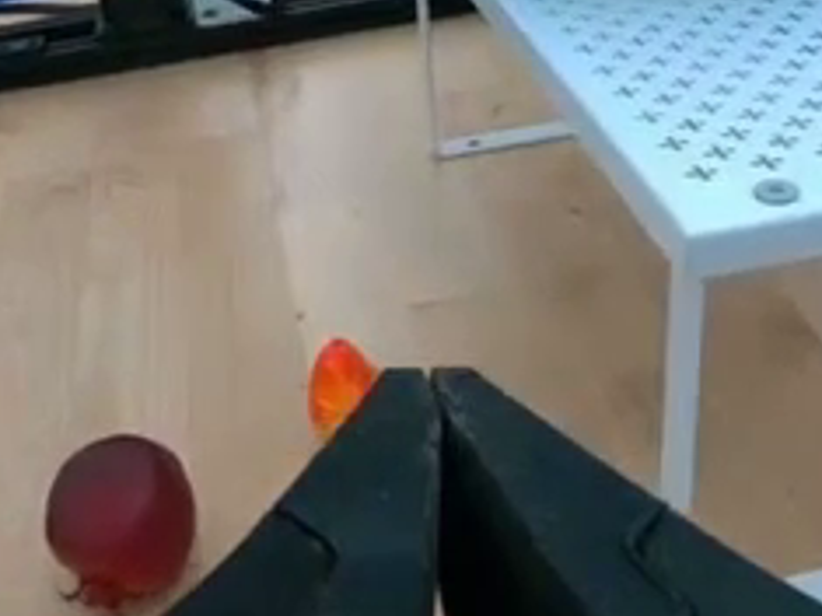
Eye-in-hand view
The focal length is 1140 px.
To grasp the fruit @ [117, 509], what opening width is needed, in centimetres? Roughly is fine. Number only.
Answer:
4
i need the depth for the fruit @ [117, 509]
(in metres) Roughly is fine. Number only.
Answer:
0.34
